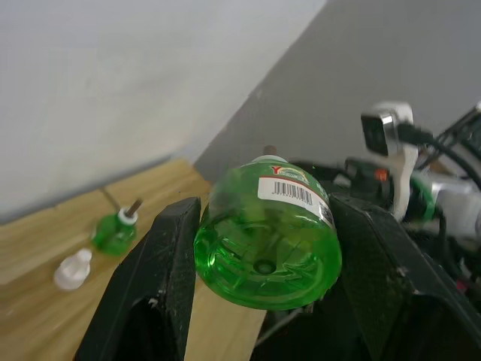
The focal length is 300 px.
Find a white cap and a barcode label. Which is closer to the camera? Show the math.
White cap: at (72, 271), depth ≈ 28.5 cm
Barcode label: at (279, 189), depth ≈ 8.5 cm
Compare the depths: 8.5 < 28.5
Closer to the camera: barcode label
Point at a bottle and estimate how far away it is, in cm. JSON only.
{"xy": [267, 251], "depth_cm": 8.5}
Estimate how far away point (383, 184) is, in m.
0.262
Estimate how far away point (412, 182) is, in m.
0.274
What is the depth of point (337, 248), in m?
0.082
